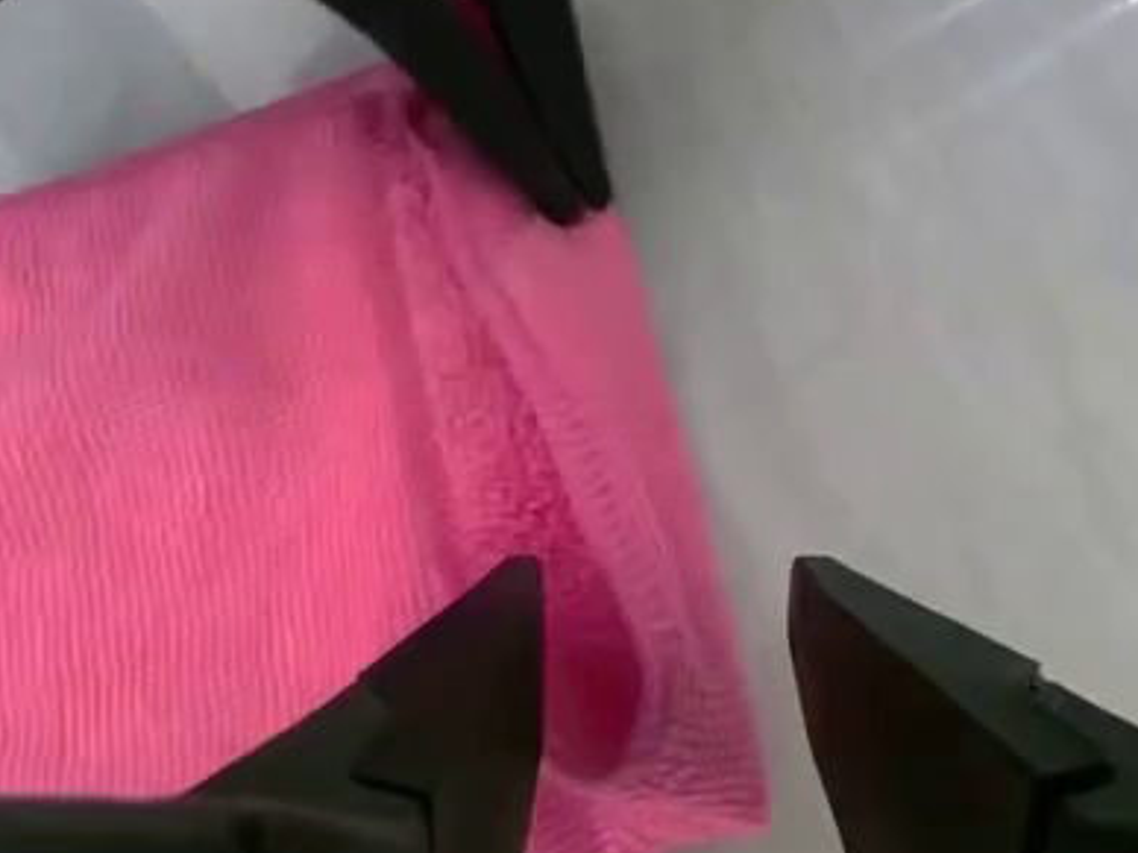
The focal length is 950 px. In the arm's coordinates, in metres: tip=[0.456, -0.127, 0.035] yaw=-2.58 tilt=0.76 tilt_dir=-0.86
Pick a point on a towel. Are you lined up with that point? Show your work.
Towel: pixel (104, 441)
Spot straight below the gripper: (689, 658)
Offset right in the image ≈ -0.096 m
Offset up in the image ≈ 0.038 m
Image right, in the arm's axes = (cos(yaw), sin(yaw)) = (cos(-2.58), sin(-2.58)) = (-0.846, -0.533)
Image up, in the arm's axes = (-sin(yaw), cos(yaw)) = (0.533, -0.846)
Move = offset right × image right + offset up × image up = -0.096 × (-0.846, -0.533) + 0.038 × (0.533, -0.846) = (0.101, 0.019) m
Target = tip + move = (0.456, -0.127) + (0.101, 0.019) = (0.557, -0.108) m
Length of the move = √(0.101² + 0.019²) = 0.103 m
Lined up (within 0.02 m)? 0.103 ≥ 0.02, so no
